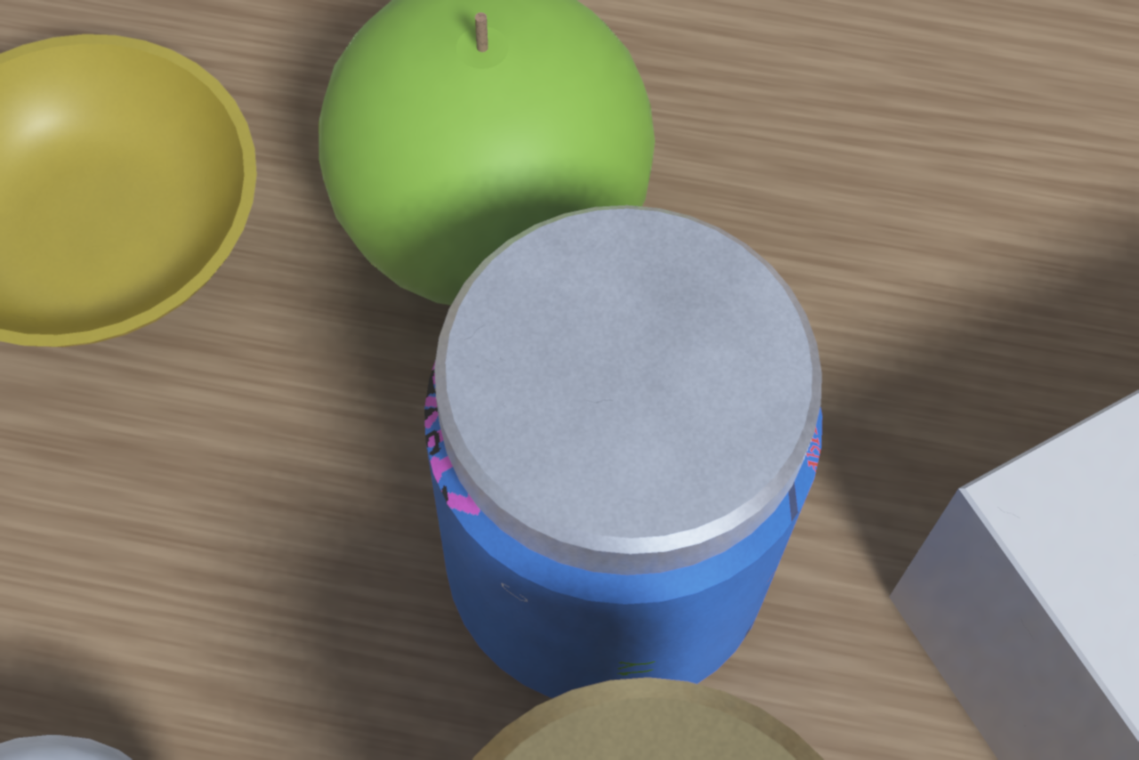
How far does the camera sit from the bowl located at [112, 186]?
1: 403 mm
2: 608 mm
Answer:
1: 403 mm
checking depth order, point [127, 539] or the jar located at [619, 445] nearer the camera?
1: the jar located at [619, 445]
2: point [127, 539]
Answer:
1: the jar located at [619, 445]
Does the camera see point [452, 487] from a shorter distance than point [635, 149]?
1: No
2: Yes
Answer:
2: Yes
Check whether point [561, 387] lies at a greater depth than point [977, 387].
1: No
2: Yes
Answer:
1: No
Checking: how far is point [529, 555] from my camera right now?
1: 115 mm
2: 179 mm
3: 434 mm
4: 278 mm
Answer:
4: 278 mm
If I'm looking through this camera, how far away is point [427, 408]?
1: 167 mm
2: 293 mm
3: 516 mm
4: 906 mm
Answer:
2: 293 mm
